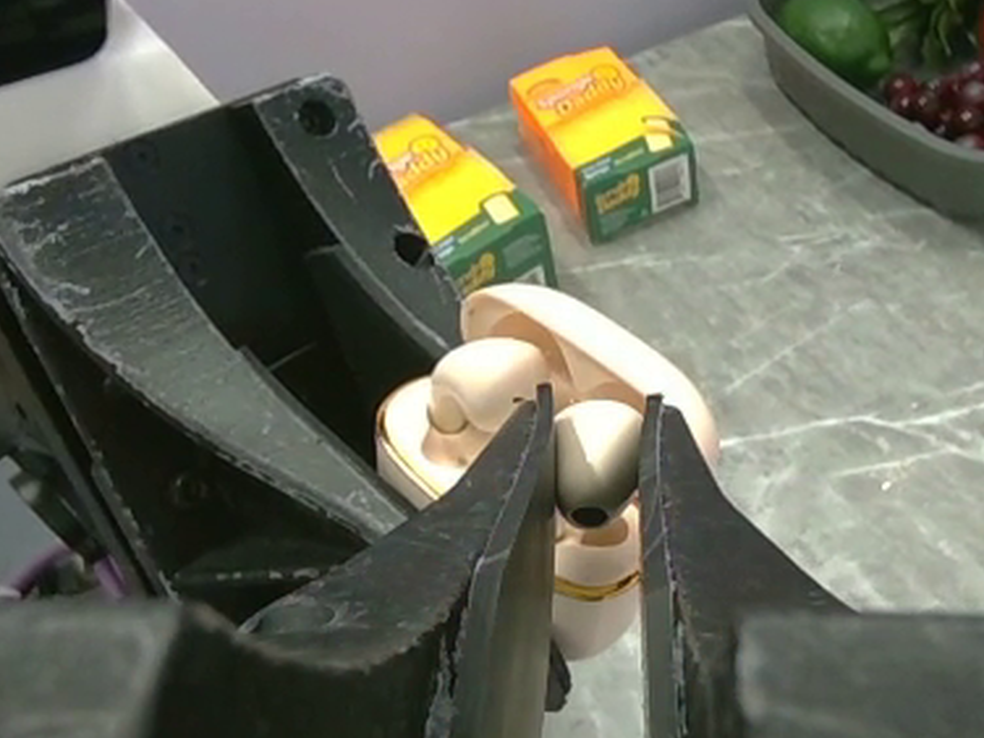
Estimate the straight-line distance from the gripper tips to the small cream hook-shaped earbud near (597, 433). The small cream hook-shaped earbud near (597, 433) is located 0.5 cm from the end effector's fingertips.
From the tips of the fingers, how far is it to the charging case near (597, 362)? The distance from the fingertips to the charging case near (597, 362) is 1.8 cm.
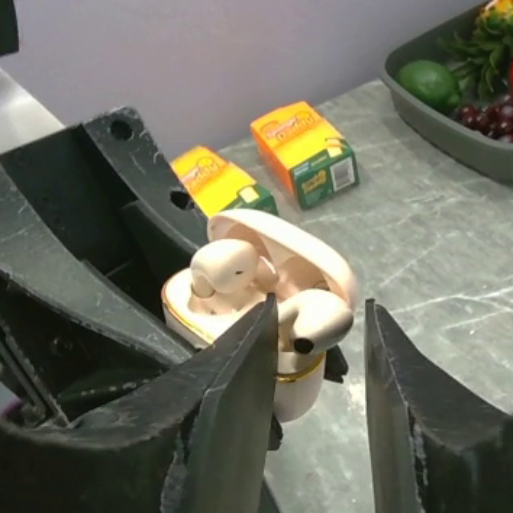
Estimate the straight-line distance from the gripper tips to the cream earbud near (318, 319). The cream earbud near (318, 319) is located 0.5 cm from the end effector's fingertips.
